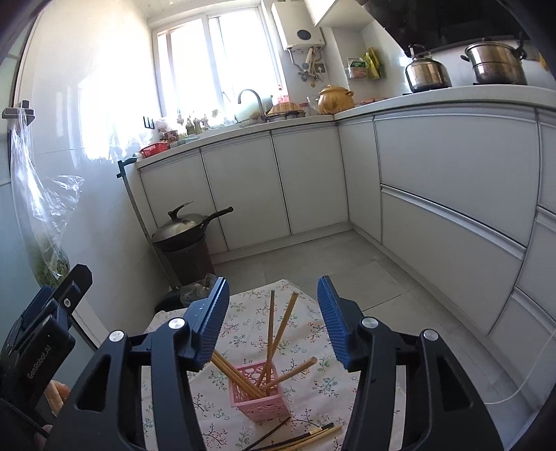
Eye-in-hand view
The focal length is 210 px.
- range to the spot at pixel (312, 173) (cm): 123
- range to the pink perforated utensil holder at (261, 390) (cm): 28
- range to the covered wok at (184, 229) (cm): 94
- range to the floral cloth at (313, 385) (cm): 32
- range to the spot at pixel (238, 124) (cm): 147
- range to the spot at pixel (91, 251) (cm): 57
